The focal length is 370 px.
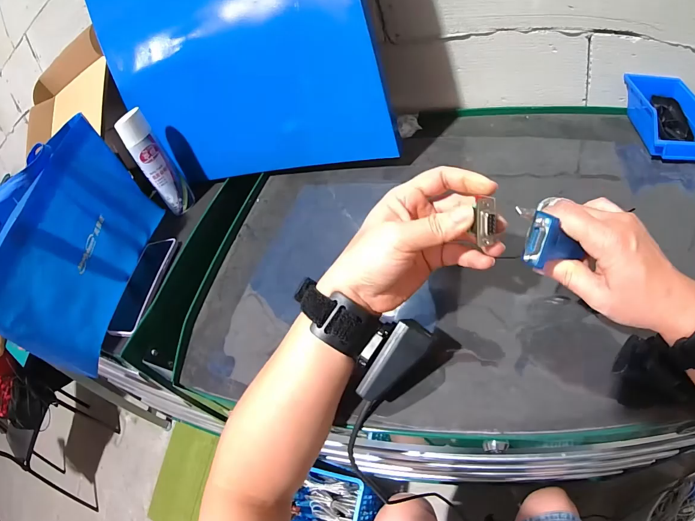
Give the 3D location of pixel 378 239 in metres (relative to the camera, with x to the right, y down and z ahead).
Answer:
(0.020, -0.014, 0.241)

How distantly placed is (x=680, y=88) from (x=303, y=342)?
23.90 inches

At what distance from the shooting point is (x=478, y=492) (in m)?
0.87

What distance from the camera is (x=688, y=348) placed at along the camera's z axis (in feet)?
0.52

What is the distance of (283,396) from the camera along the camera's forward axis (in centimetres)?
25.0

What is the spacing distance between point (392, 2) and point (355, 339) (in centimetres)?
45.2

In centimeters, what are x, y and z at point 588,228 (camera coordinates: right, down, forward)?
(14.9, -1.9, 19.4)

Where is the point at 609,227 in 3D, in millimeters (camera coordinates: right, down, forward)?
(162, -20, 187)

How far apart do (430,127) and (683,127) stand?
0.39m

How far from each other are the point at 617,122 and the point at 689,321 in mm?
414

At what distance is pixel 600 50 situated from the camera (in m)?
0.37

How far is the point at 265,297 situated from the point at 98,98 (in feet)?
1.70

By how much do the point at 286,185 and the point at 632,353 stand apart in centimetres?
48.7

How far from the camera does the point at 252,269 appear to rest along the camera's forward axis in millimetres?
446

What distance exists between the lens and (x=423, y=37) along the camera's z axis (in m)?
0.45

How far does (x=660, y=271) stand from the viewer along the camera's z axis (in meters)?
0.17

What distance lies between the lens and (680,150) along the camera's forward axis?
12.35 inches

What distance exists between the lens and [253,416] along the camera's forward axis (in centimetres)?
25.2
